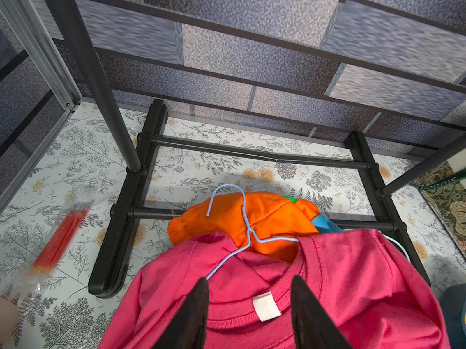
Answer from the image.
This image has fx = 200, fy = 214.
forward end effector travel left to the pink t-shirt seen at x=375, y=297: 0.088m
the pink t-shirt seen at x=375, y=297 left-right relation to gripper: right
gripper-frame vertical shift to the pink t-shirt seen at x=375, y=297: down by 0.149m
